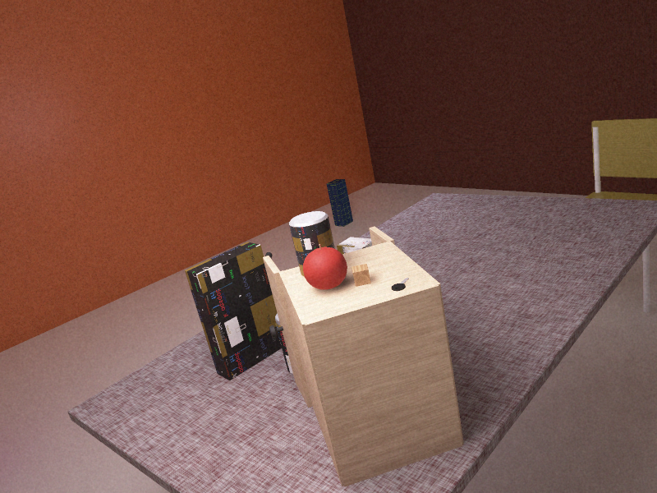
greater camera distance (the box located at (235, 308), the block located at (360, 274)): box
greater camera distance (the surface at (648, 340), the surface at (319, 227)): surface at (648, 340)
greater camera distance (the surface at (199, 341), the surface at (323, 412)): surface at (199, 341)
greater camera distance (the surface at (567, 379), the surface at (363, 448)): surface at (567, 379)
the surface at (521, 334) camera depth (meters): 1.33
